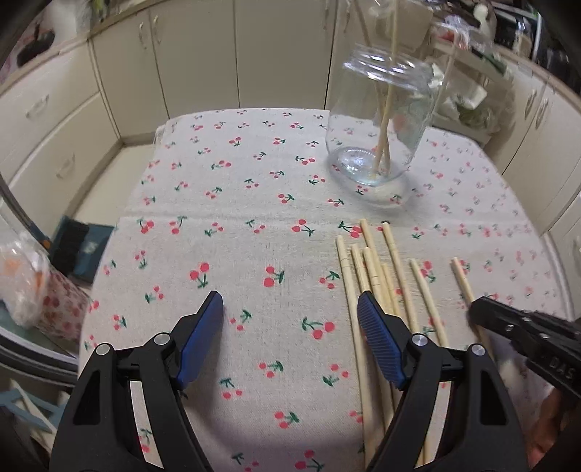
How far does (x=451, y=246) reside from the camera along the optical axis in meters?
0.16

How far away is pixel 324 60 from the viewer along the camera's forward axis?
66.8cm

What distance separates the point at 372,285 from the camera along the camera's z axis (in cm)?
13.5

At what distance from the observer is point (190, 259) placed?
0.464ft

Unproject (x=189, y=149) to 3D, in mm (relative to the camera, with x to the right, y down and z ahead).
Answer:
(-108, -95, 214)

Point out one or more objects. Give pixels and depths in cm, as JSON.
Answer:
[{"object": "loose chopsticks", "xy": [374, 275], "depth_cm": 13.7}]

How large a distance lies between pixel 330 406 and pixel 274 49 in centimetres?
98.5

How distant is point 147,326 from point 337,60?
0.97 metres

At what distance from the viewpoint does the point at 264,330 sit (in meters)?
0.12

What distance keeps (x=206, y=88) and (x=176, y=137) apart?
2.614 feet

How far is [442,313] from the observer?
125 millimetres

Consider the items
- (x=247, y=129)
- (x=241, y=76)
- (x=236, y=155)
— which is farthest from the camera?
(x=241, y=76)

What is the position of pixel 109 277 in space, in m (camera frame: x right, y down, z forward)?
(-0.134, 0.031, 0.125)

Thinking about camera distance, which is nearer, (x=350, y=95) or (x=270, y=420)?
(x=270, y=420)

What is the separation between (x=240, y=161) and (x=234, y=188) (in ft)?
0.13

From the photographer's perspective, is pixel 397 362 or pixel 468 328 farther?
pixel 468 328

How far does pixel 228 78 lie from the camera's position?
74.9 cm

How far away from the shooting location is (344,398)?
9.7cm
